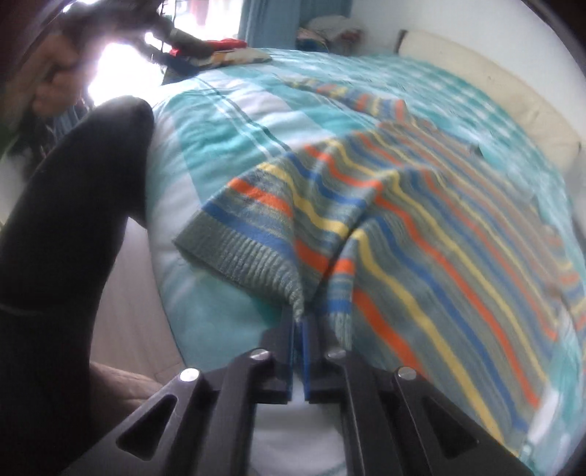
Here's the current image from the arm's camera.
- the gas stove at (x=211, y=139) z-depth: not visible
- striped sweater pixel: (x=421, y=227)
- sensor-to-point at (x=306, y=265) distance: 13.3 centimeters
